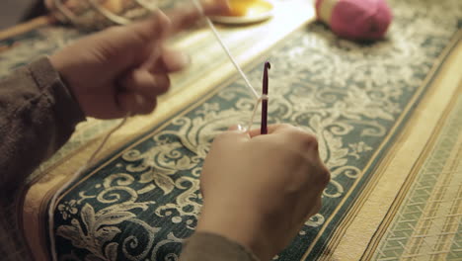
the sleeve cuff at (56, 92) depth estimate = 65.2 centimetres
